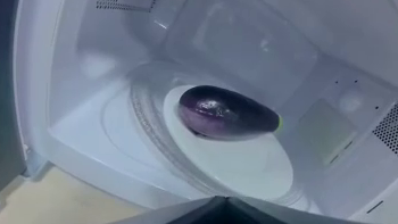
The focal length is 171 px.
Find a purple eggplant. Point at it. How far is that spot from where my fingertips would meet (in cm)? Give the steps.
Where the fingertips would meet: at (236, 193), depth ≈ 11.0 cm
Purple eggplant: at (225, 111), depth ≈ 14.1 cm
Forward = object depth − fingertip depth = 14.1 − 11.0 = 3.1 cm
Right of the fingertips ≈ -0.7 cm
Down from the fingertips ≈ -5.6 cm
Straight-line distance = √(forward² + right² + down²) = √(3.1² + (-0.7)² + (-5.6)²) = 6.4 cm
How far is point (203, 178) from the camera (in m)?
0.127
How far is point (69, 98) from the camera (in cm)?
8.8
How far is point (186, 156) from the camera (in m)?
0.128
